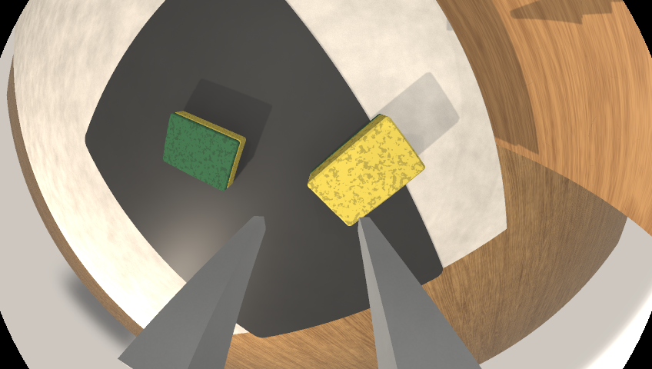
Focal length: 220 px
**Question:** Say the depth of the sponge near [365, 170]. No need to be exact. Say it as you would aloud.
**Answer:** twenty centimetres

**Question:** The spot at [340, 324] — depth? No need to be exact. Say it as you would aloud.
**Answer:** one hundred thirty centimetres

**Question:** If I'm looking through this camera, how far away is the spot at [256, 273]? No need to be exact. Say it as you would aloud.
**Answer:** thirty centimetres

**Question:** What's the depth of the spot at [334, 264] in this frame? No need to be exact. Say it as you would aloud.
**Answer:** twenty-nine centimetres

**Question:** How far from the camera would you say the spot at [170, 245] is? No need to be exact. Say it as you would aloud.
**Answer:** twenty-nine centimetres

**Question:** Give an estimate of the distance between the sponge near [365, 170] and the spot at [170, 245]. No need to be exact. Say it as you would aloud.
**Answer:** thirty-three centimetres

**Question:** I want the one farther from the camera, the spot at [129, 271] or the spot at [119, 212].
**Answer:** the spot at [129, 271]

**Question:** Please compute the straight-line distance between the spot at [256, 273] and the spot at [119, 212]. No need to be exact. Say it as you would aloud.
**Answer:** twenty-nine centimetres

